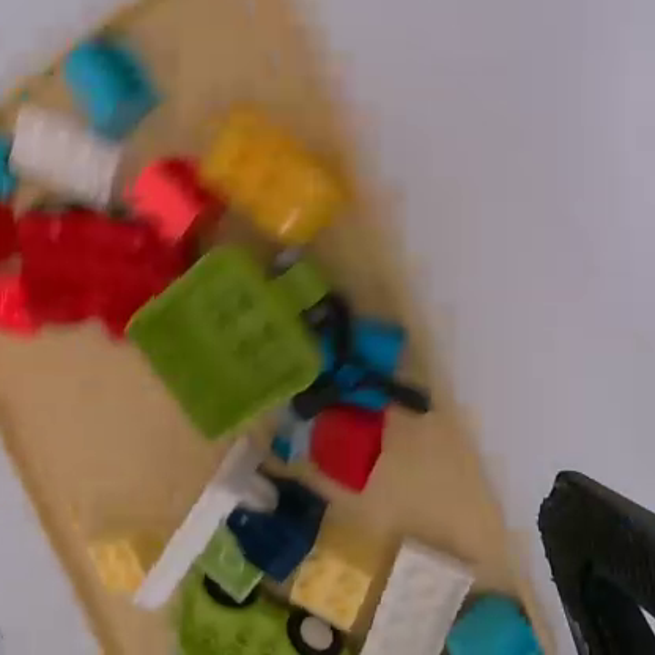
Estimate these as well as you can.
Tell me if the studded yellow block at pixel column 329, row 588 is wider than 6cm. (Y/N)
N
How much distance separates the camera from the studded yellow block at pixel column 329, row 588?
Depth: 0.291m.
